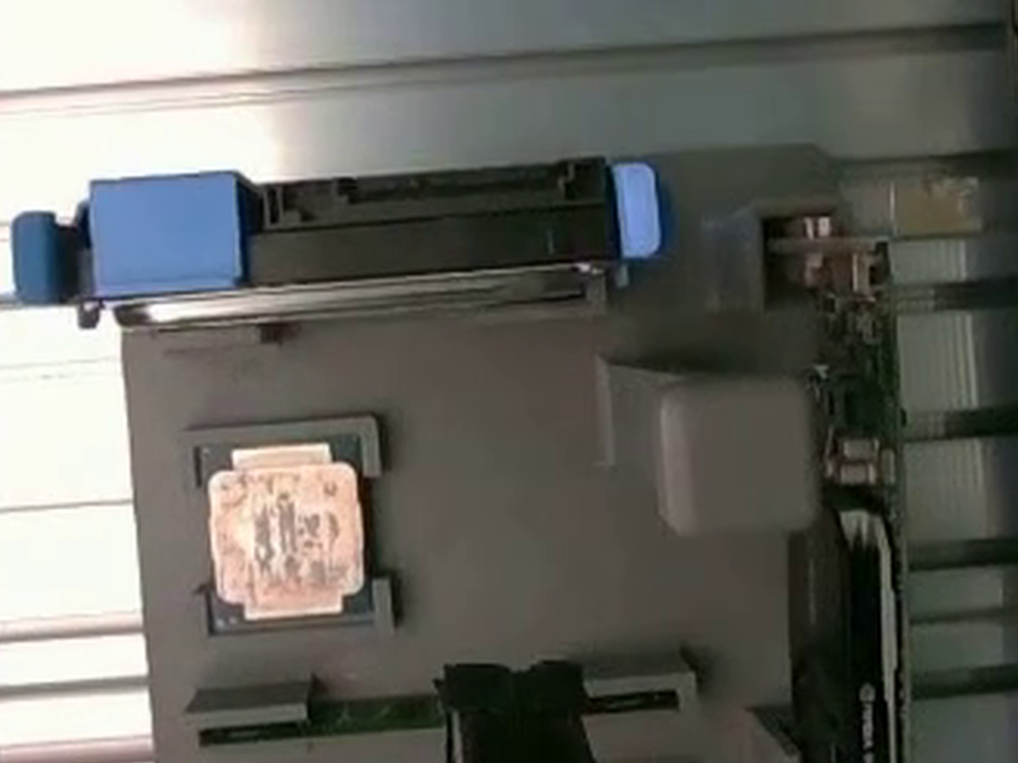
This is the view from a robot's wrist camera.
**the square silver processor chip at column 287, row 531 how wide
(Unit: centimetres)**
4 cm

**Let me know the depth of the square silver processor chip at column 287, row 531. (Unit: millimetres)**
350 mm

